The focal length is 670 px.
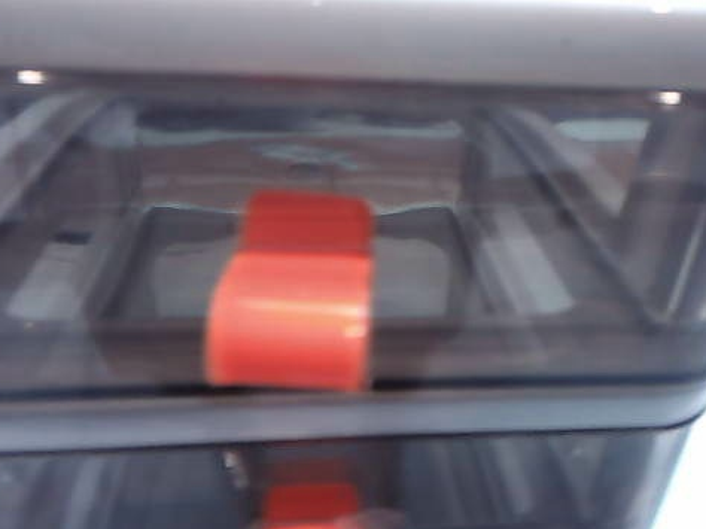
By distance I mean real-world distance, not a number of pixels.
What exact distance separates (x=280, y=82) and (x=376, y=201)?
0.017 m

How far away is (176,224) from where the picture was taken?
80 millimetres

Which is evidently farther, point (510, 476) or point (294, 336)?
point (510, 476)

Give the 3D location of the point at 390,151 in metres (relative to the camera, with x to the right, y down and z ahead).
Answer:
(0.004, -0.013, 0.078)

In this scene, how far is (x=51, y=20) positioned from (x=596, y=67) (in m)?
0.059

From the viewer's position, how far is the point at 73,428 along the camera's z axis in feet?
0.297

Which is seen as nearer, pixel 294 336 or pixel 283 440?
pixel 294 336

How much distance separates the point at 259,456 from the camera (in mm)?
95

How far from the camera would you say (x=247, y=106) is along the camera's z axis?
74mm

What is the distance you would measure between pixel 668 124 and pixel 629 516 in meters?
0.069

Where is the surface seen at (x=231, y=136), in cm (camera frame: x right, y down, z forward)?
(-1.3, -1.4, 7.5)

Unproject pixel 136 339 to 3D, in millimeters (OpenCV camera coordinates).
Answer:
(-27, 9, 86)

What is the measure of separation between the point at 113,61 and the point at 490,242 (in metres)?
0.046

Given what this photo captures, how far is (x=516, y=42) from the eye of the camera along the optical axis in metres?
0.077

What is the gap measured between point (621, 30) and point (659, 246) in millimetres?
28

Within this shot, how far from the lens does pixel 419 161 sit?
7.9 cm

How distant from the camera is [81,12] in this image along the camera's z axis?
6.9 centimetres

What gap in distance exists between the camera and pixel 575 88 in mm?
79

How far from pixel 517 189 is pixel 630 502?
0.064 metres

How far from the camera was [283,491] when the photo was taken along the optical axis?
0.328ft

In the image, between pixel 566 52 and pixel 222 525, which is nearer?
pixel 566 52
